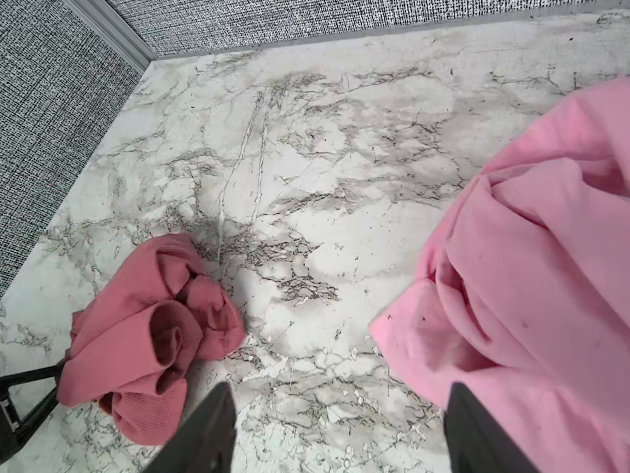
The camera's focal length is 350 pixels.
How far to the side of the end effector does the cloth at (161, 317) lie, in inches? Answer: left: 6.2 inches
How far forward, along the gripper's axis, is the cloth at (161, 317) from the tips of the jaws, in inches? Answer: 6.8 inches
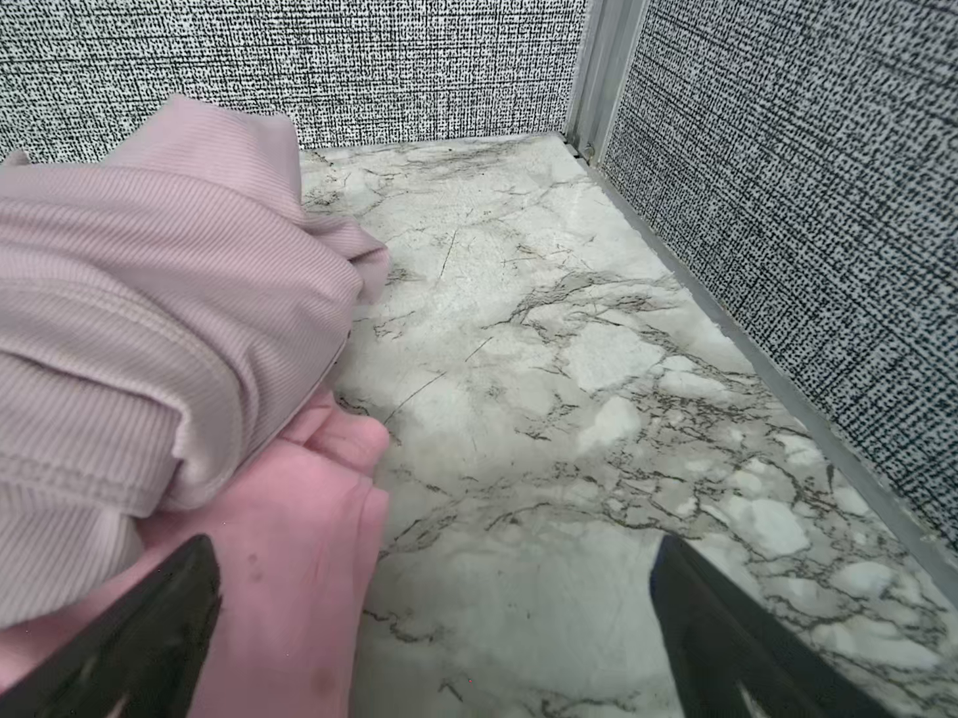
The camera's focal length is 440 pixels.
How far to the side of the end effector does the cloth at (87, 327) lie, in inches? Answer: left: 3.6 inches
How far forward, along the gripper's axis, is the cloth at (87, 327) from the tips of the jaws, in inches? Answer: 1.6 inches
